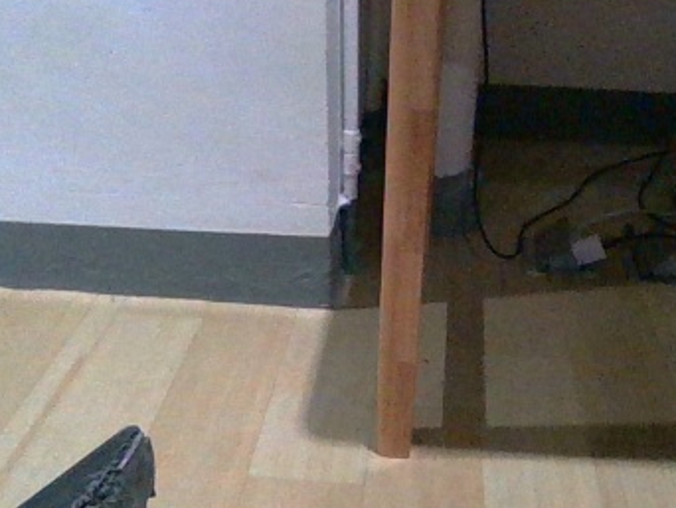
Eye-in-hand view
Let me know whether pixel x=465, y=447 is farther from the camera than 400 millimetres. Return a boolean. true
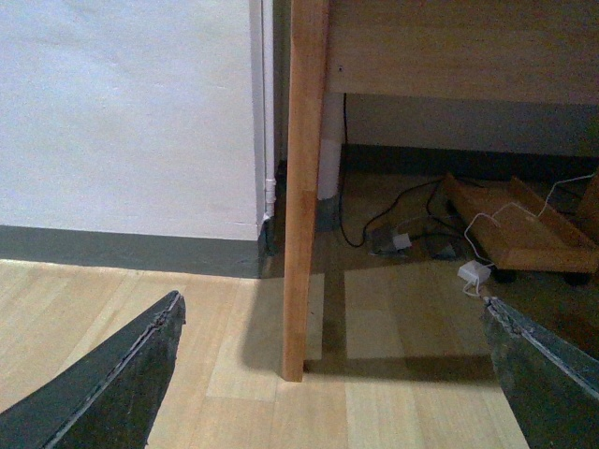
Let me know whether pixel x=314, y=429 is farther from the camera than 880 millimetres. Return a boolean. false
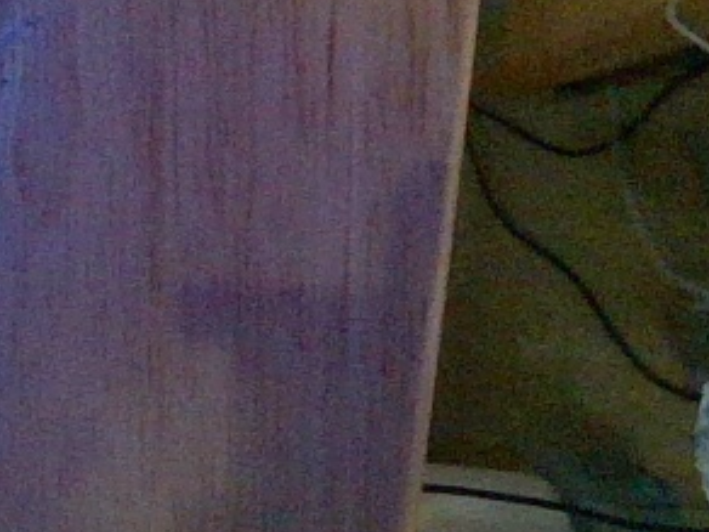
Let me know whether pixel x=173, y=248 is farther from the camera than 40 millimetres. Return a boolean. true
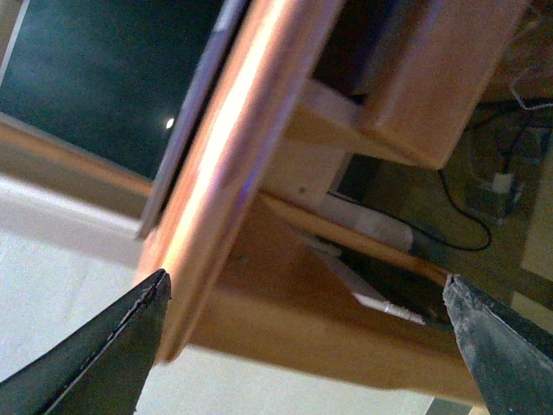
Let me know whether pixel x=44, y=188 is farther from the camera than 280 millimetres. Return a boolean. true
